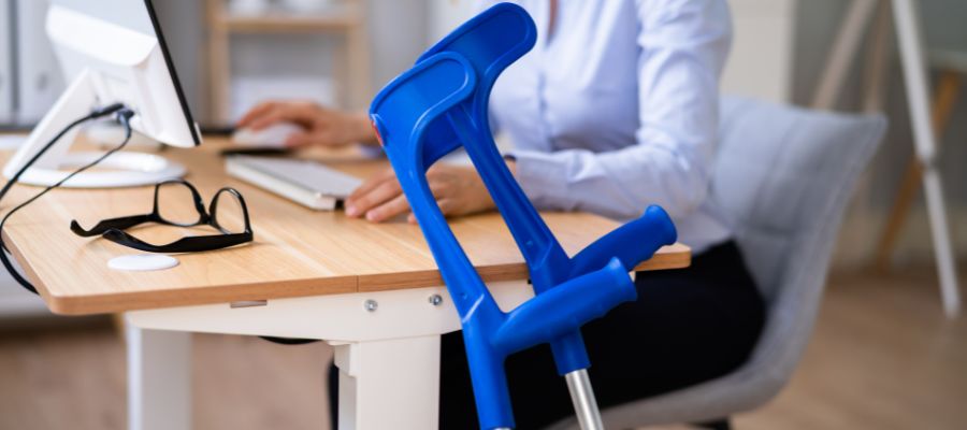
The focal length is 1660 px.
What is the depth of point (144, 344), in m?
1.901
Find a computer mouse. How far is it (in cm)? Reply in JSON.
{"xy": [265, 135], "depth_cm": 211.1}
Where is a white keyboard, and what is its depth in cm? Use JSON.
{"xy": [294, 180], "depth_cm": 179.2}
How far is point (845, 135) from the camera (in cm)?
193.6
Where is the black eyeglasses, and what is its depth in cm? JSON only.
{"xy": [181, 218], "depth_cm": 166.3}
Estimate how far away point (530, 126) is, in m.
1.980
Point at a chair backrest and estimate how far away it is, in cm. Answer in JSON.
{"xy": [789, 210], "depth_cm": 196.5}
